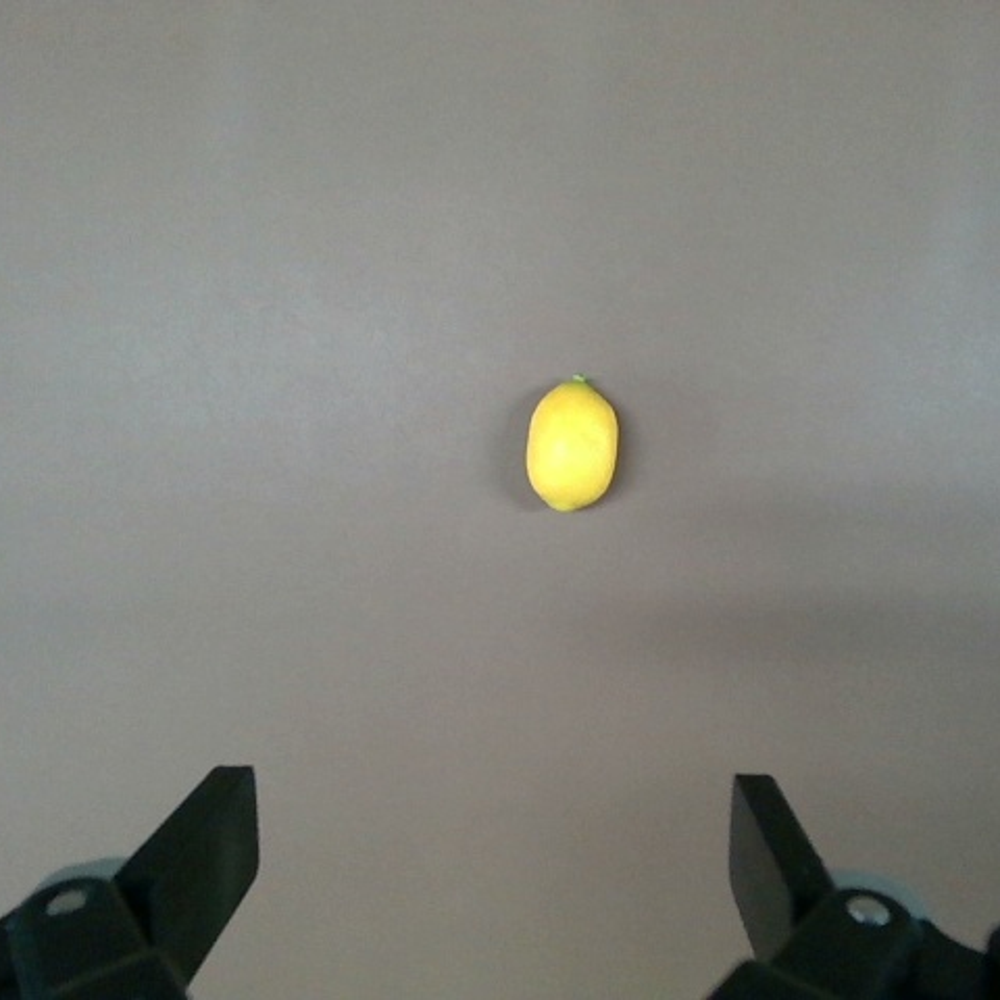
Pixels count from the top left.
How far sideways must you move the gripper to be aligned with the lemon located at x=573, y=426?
right 2.8 cm

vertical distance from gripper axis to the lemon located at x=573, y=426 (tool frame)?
up 8.4 cm

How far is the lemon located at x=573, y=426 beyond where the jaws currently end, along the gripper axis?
36.9 cm

